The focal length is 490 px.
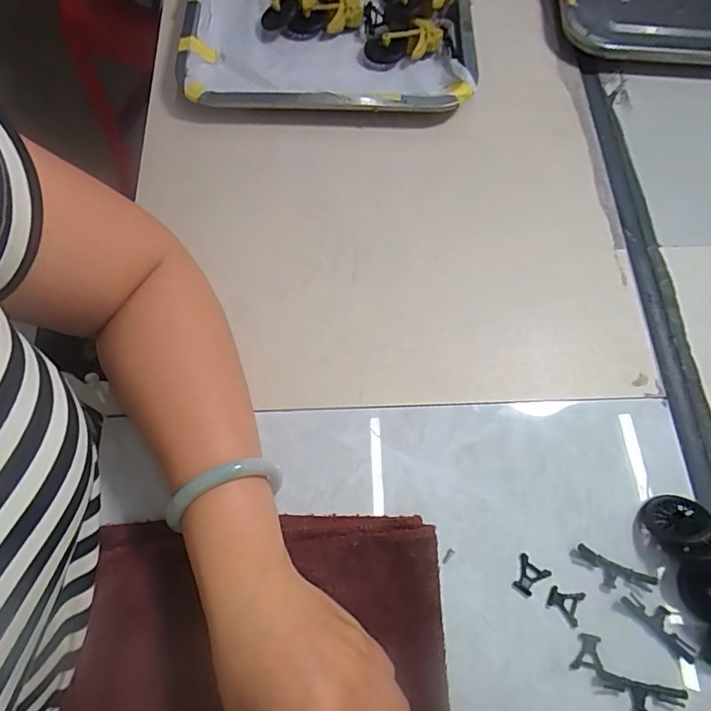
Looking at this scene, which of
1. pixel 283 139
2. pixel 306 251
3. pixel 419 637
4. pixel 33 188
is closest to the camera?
pixel 33 188

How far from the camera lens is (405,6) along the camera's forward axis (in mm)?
451

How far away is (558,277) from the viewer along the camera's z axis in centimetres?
39.9

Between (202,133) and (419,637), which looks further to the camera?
(202,133)

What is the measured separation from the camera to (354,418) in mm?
345

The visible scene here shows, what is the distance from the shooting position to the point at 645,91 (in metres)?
0.458

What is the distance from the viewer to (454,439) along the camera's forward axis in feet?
1.115

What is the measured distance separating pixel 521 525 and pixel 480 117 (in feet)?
1.103

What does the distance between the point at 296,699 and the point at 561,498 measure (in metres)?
0.206

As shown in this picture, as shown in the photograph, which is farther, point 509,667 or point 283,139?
point 283,139

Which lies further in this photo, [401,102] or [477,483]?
[401,102]

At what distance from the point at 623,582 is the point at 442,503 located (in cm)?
12.1

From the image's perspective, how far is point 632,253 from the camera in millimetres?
398

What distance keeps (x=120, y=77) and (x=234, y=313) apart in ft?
3.020

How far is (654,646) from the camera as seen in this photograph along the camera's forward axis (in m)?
0.296

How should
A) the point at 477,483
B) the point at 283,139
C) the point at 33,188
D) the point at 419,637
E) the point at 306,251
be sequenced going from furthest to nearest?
the point at 283,139 > the point at 306,251 > the point at 477,483 > the point at 419,637 > the point at 33,188

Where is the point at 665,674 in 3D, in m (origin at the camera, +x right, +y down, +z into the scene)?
(0.184, 0.189, 0.290)

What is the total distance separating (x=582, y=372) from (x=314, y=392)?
0.658 ft

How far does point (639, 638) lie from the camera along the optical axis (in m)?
0.298

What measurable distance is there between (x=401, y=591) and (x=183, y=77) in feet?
1.472

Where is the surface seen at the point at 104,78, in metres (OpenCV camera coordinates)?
(-0.536, -0.592, 1.040)

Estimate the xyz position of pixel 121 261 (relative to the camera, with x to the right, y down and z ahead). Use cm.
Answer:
(-12.7, -5.1, 26.6)

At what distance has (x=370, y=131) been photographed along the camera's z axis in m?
0.440
